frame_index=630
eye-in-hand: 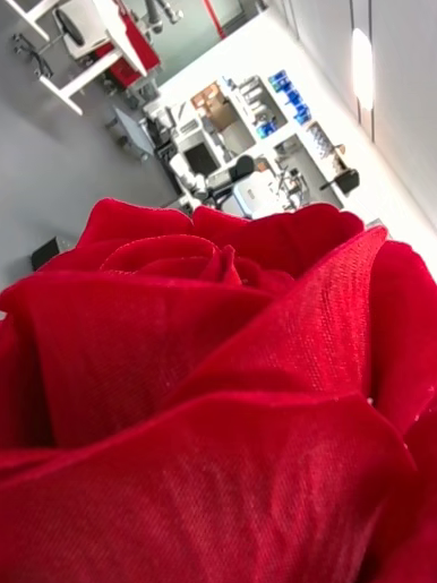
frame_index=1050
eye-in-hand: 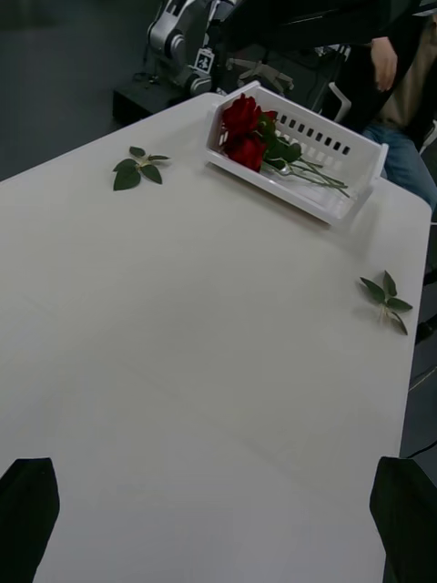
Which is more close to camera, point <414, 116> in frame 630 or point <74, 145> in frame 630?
point <74, 145> in frame 630
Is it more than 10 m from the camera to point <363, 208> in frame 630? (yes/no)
no
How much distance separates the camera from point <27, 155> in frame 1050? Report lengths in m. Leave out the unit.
1.90
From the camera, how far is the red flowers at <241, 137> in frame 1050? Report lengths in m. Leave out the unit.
0.75
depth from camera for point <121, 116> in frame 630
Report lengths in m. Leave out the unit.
5.38
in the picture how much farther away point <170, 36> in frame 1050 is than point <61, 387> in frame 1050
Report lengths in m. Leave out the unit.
1.47
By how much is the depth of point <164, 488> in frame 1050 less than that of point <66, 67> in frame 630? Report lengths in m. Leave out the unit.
4.23
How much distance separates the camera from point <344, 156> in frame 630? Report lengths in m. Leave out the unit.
5.81
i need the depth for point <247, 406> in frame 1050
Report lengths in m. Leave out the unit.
0.44
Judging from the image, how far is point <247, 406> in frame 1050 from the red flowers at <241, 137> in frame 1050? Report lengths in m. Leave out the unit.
0.56
